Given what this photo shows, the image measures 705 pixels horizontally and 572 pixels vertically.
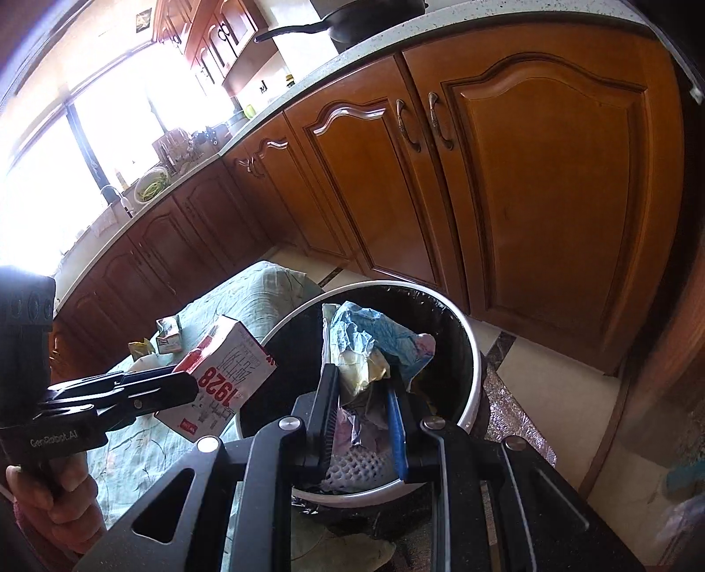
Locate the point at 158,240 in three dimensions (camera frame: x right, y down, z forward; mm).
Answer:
(-1141, -351, 1215)

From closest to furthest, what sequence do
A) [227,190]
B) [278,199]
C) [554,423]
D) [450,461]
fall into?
[450,461]
[554,423]
[278,199]
[227,190]

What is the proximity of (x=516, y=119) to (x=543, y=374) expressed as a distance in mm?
569

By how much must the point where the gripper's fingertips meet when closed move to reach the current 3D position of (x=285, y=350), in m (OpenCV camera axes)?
(-0.075, 0.012, 0.137)

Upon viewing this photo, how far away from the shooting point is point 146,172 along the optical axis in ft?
4.320

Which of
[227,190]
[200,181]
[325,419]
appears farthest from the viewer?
[227,190]

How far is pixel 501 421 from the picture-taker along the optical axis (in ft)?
1.188

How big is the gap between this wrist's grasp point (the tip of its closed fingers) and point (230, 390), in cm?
8.8

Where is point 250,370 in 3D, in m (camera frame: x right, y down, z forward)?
(-0.069, 0.044, 0.160)

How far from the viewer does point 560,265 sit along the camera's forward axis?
15.86 inches

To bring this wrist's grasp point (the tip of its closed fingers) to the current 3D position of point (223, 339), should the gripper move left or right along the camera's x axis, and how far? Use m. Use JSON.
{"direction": "left", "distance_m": 0.082}

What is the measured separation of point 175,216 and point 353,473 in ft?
5.246

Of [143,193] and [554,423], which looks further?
[143,193]

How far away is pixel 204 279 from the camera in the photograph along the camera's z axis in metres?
1.469

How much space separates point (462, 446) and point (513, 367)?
0.658m

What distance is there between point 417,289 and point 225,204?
1550 mm

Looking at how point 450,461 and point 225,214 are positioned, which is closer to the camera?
point 450,461

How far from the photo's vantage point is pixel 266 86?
1358 mm

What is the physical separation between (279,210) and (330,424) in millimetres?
1291

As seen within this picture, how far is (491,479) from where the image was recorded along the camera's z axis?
6.3 centimetres

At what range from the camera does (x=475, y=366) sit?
159 millimetres

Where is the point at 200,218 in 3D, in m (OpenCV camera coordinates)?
(-0.923, -0.491, 1.335)

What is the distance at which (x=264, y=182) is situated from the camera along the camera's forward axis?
1103mm

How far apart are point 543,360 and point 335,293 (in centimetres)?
59.9

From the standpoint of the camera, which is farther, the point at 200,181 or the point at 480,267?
the point at 200,181

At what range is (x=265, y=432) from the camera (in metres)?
0.073

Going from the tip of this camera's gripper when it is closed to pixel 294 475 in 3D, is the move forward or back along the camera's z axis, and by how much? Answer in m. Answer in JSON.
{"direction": "back", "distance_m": 0.063}
